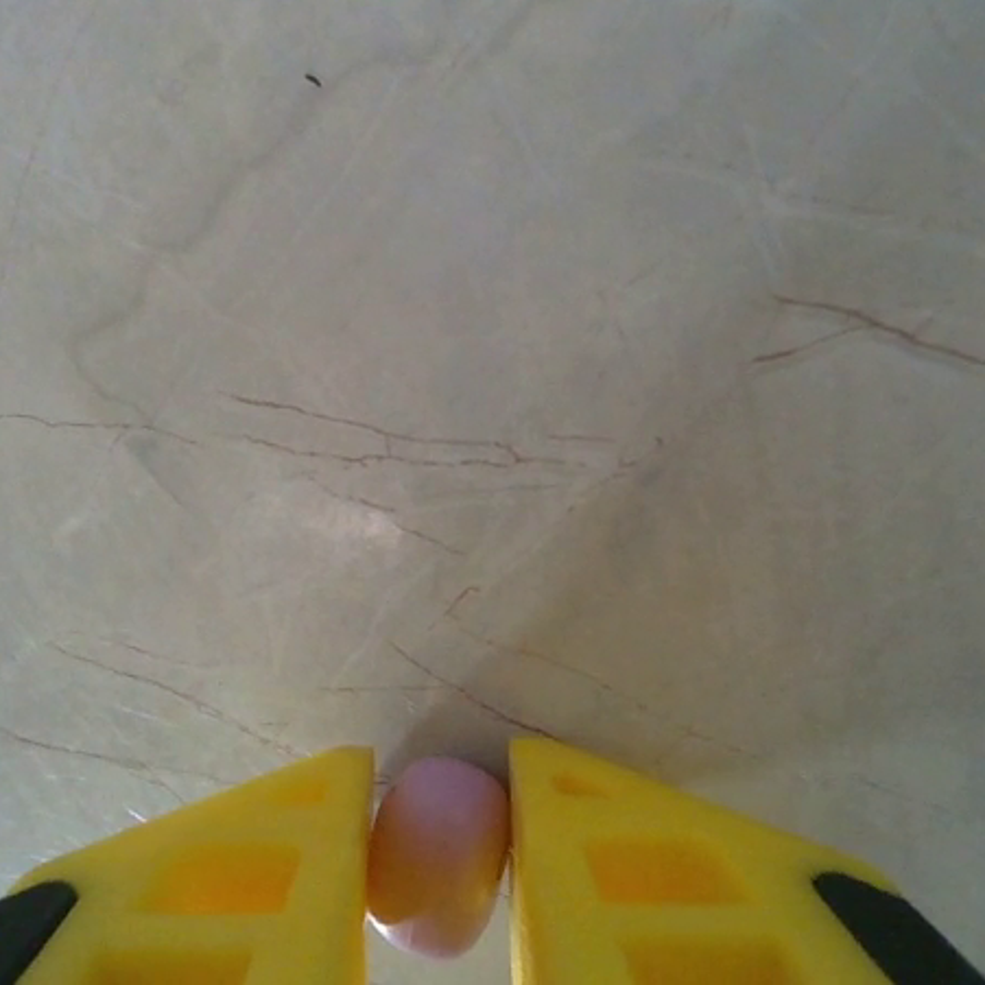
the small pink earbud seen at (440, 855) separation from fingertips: 1cm.
